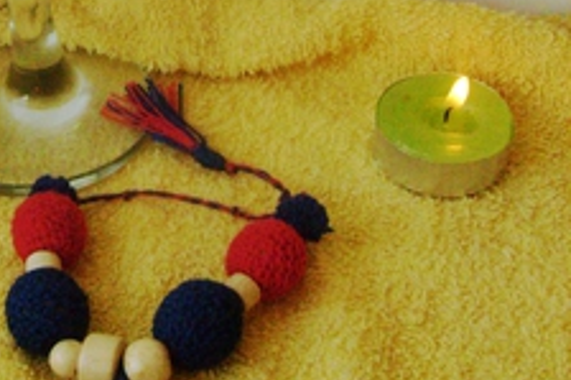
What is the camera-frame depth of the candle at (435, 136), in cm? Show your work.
Edge pixels: (372, 136), (513, 136)
Physical size across the line of sight: about 4.1 cm
Size in pixels = 513 - 372 = 141 px
Focal length: about 1160 px
Distance from the camera = focal length * physical size / size in pixels = 1160 * 4.1 / 141 = 33.7 cm
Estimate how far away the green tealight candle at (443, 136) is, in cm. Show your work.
Edge pixels: (372, 136), (513, 136)
Physical size across the line of sight: about 4.1 cm
Size in pixels = 513 - 372 = 141 px
Distance from the camera = focal length * physical size / size in pixels = 1160 * 4.1 / 141 = 33.7 cm
